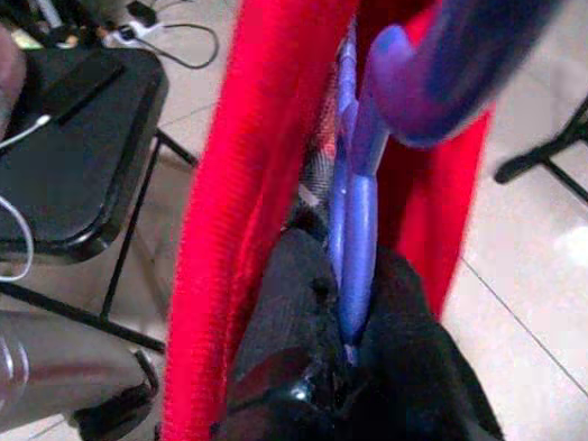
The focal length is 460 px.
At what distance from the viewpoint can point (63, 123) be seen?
0.647 m

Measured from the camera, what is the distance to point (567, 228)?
3.081 feet

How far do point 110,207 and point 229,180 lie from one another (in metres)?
0.560

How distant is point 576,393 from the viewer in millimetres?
772

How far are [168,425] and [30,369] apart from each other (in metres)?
0.378

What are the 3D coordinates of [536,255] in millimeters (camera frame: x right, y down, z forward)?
(494, 71, 909)

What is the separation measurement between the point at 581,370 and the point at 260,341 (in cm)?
92.7

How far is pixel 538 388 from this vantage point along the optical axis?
0.778 m

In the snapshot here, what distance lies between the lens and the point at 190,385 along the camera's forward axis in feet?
0.275

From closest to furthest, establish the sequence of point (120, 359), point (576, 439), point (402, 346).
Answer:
point (402, 346) < point (120, 359) < point (576, 439)

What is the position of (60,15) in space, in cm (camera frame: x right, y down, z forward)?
(-64.1, -56.2, 123.0)

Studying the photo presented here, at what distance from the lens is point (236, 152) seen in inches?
2.93

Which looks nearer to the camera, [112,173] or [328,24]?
[328,24]

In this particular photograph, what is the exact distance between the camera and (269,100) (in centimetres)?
7.3

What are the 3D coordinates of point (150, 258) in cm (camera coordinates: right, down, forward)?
(-30.0, 8.0, 94.3)

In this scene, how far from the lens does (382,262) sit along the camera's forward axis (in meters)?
0.083

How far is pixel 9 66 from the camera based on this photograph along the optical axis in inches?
24.35

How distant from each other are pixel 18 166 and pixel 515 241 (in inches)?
35.30

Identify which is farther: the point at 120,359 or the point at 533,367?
the point at 533,367

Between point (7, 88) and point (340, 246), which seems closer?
point (340, 246)

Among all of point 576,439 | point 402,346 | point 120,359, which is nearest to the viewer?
point 402,346

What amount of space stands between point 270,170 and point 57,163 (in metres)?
0.621
